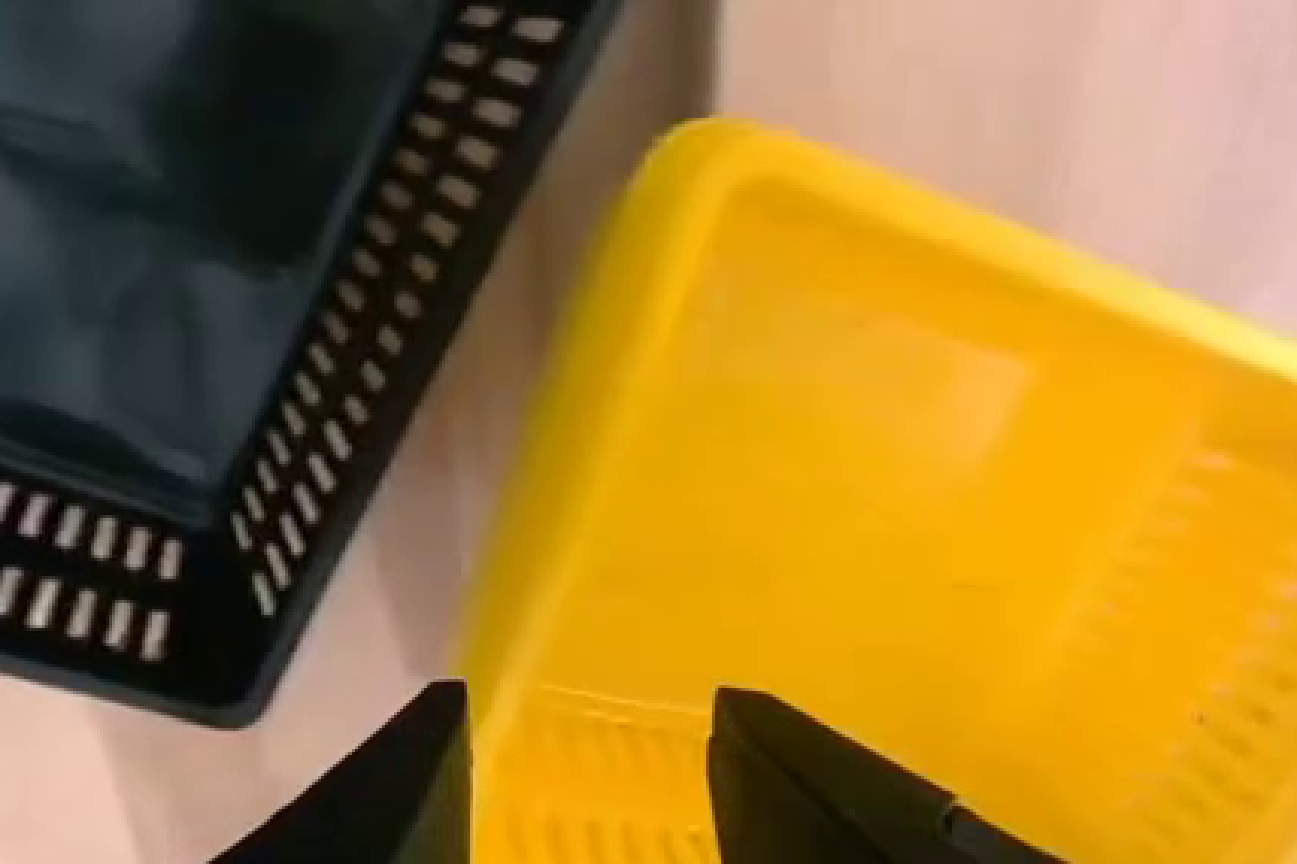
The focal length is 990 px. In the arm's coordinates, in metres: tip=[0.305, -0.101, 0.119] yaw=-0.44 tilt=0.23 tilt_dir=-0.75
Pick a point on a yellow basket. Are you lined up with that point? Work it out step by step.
Yellow basket: at (971, 574)
Spot straight below the gripper: (435, 396)
Gap right in the picture ~ 0.145 m
Gap up in the picture ~ -0.057 m
Picture right, in the arm's axes = (cos(yaw), sin(yaw)) = (cos(-0.44), sin(-0.44)) = (0.905, -0.426)
Picture up, in the arm's axes = (-sin(yaw), cos(yaw)) = (0.426, 0.905)
Move = gap right * picture right + gap up * picture up = 0.145 * (0.905, -0.426) + (-0.057) * (0.426, 0.905) = (0.107, -0.113) m
New position = tip + move = (0.305, -0.101) + (0.107, -0.113) = (0.412, -0.214) m
Distance to move = sqrt(0.107**2 + (-0.113)**2) = 0.156 m
Lined up (within 0.02 m)? 0.156 >= 0.02, so no
